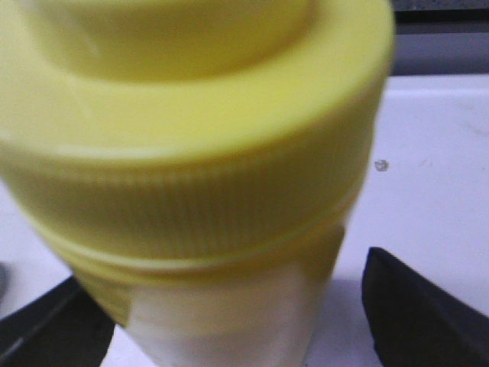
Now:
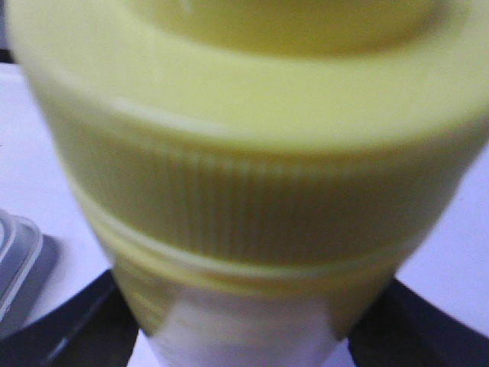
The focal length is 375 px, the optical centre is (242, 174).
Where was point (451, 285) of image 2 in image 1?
[434, 253]
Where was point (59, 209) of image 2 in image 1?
[12, 233]
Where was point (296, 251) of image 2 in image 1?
moved
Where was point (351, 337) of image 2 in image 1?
on the gripper
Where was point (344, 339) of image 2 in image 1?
on the gripper
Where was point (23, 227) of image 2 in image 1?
out of view
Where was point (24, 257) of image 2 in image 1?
out of view
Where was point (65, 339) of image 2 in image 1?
on the gripper
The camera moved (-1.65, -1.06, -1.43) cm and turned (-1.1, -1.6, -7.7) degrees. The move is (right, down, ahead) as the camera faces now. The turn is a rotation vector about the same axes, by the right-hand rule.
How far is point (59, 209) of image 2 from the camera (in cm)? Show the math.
Match in image 1: (12, 233)
Lens distortion: small
With the camera's turn undone = (12, 233) rotated by (1.1, 1.6, 7.7) degrees = (21, 195)
Disparity in x = 21 - 59 = -38 px
Pixels from centre = 21 - 242 = -221 px
Depth = (focal length * move right - pixels from centre * move ahead) / disparity = (375 * (-1.65) - (-221) * (-1.43)) / (-38) = (-618.75 - 316.03) / (-38) = -934.78 / (-38) = 24.6 cm
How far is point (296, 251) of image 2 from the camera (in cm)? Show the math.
Match in image 1: it moved, so can't triangulate
Estimated depth ≈ 6.0 cm
